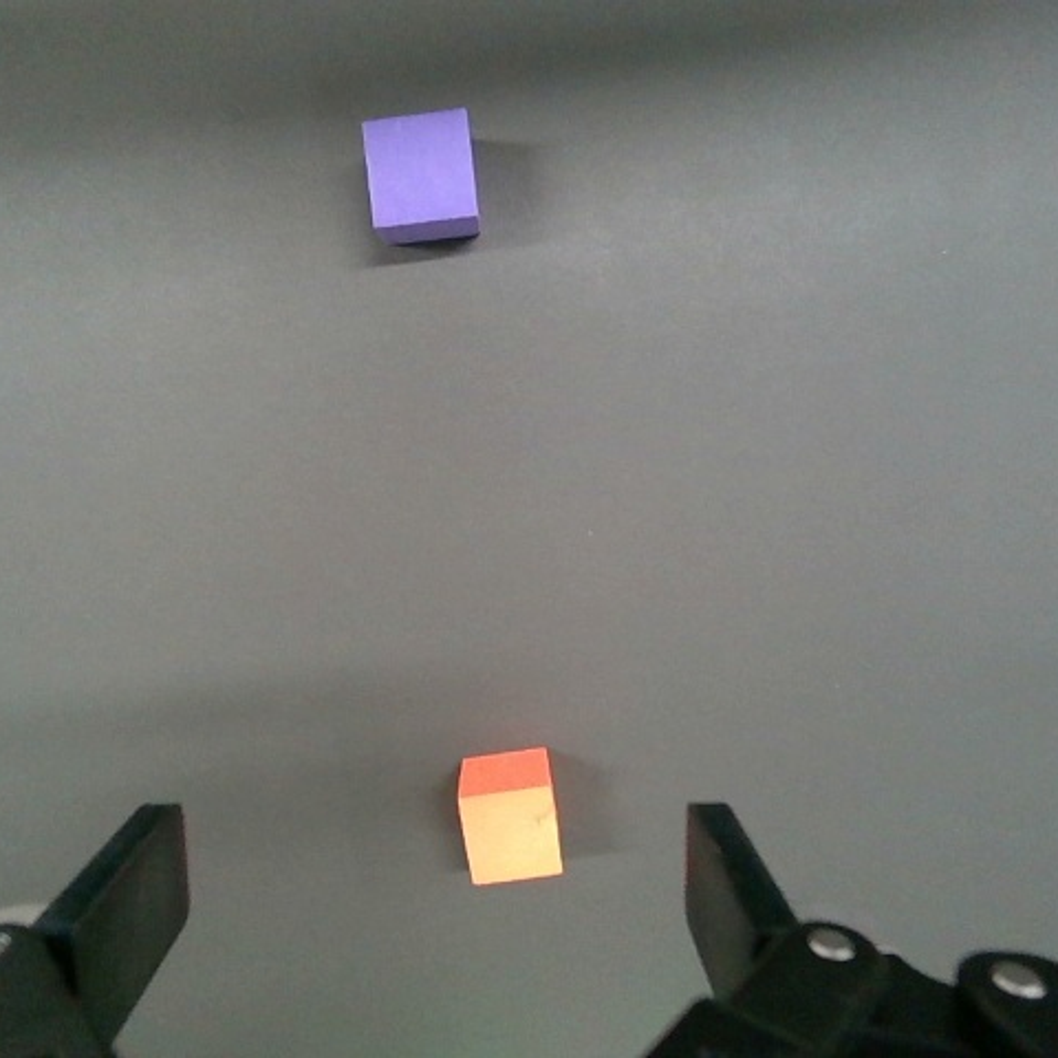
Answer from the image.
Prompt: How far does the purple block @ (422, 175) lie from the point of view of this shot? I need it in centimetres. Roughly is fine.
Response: 50

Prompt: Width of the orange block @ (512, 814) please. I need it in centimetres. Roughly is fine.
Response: 6

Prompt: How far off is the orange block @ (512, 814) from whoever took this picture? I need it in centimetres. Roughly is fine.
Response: 56

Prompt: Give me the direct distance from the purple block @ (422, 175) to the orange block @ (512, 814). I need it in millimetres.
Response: 402

